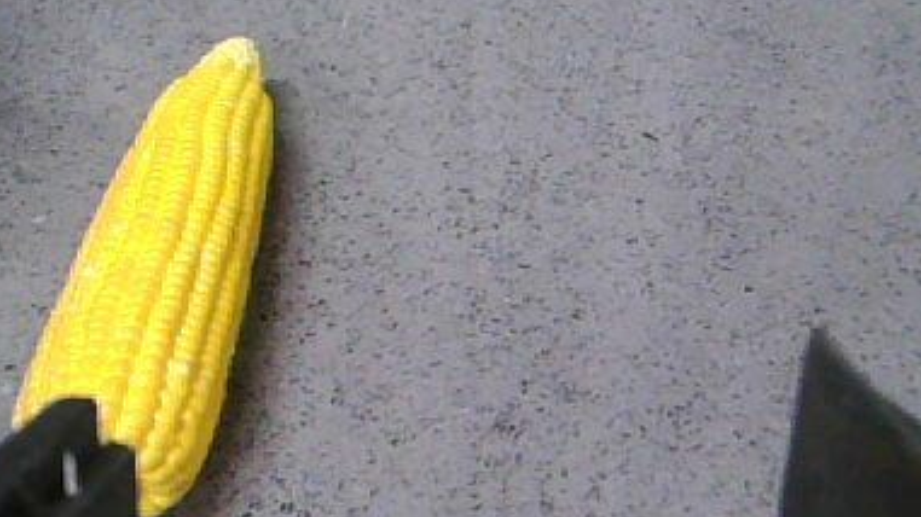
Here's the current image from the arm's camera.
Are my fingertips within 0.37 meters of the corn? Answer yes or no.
Yes.
